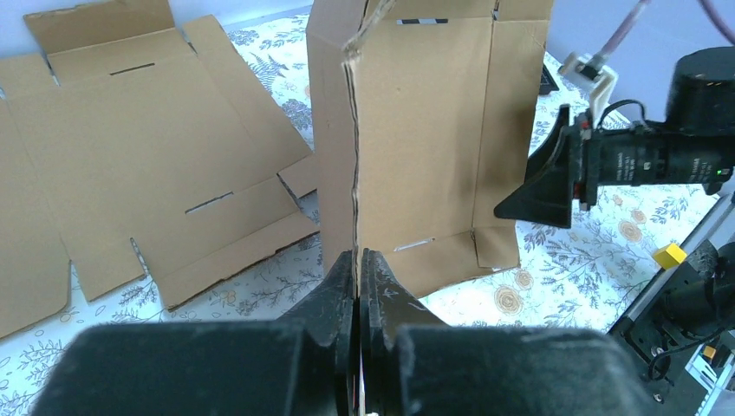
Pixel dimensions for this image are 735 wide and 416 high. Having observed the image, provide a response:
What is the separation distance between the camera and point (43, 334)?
35.2cm

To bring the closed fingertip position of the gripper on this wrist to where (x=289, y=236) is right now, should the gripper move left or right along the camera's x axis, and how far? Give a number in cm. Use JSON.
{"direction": "left", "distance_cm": 9.2}

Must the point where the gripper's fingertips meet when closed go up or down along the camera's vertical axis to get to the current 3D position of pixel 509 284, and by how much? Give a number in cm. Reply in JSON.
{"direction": "down", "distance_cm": 7.5}

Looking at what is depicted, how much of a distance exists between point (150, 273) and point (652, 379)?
0.593m

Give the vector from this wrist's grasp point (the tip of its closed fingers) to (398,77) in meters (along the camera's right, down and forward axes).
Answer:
(0.030, -0.148, 0.208)

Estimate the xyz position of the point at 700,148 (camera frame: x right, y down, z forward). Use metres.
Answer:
(0.298, -0.057, 0.332)

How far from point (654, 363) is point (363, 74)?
478 millimetres

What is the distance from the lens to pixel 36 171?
0.430 meters

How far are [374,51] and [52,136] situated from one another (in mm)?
417

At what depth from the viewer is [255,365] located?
0.031 m

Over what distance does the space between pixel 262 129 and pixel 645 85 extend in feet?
2.247

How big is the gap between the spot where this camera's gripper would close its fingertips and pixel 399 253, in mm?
323

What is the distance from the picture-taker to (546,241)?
525 millimetres

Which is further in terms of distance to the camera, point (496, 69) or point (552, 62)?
point (552, 62)

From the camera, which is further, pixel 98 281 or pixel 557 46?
pixel 557 46

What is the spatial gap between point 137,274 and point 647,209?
2.394ft

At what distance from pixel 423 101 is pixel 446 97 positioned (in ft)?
0.089

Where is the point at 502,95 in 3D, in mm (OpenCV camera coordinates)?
(146, -127, 406)

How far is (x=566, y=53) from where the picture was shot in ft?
2.489

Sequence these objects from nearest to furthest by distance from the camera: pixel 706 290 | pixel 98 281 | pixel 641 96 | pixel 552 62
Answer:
1. pixel 98 281
2. pixel 706 290
3. pixel 641 96
4. pixel 552 62

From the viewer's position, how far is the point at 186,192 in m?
0.452

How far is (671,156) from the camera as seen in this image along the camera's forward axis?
0.340 m

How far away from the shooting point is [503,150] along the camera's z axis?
17.29 inches

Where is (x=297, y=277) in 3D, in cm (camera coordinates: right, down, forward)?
(-8.2, 7.5, 42.9)

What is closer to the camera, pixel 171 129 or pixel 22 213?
pixel 22 213

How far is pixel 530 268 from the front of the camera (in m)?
0.498

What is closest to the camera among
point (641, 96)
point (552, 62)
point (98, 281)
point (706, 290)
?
point (98, 281)
